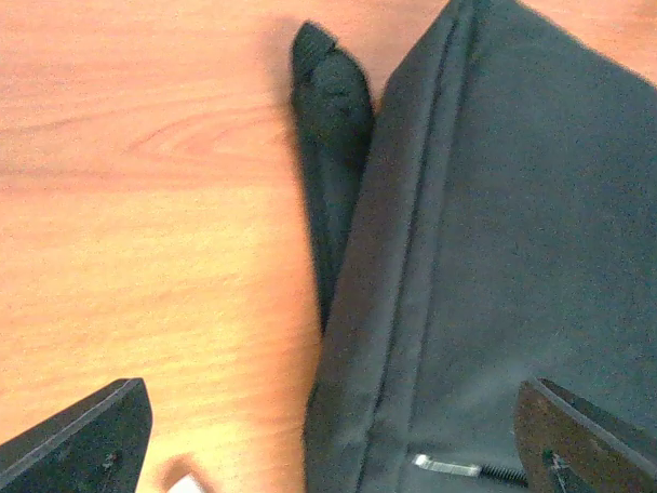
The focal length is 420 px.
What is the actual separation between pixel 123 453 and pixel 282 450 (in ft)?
0.62

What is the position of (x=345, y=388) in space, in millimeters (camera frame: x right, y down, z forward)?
(8, 68, 199)

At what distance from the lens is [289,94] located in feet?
1.03

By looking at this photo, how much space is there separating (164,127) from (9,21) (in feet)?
0.37

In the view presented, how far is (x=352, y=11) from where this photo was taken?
35.2 centimetres

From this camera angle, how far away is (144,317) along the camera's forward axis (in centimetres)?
24.9

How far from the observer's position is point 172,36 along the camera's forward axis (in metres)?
0.30

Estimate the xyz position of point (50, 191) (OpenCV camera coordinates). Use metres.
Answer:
(-0.166, -0.032, 0.250)

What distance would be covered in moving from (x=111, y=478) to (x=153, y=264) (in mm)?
191

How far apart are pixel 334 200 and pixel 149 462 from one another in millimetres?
192

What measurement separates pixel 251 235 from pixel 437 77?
149 mm

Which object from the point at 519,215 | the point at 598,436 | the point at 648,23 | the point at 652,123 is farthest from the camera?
the point at 648,23

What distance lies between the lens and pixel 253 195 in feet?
0.94

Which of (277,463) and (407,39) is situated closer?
(277,463)

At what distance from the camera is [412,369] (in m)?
0.20

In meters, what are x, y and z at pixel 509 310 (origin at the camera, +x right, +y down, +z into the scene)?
(0.092, 0.033, 0.213)

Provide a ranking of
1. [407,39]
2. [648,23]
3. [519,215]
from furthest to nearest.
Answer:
[648,23], [407,39], [519,215]

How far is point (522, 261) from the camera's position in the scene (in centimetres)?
22.3

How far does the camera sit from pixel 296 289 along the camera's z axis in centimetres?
28.1

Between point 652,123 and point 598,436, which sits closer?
point 598,436

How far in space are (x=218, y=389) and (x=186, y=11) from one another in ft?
0.87

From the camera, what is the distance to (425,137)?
227 mm

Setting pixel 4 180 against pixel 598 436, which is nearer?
pixel 598 436
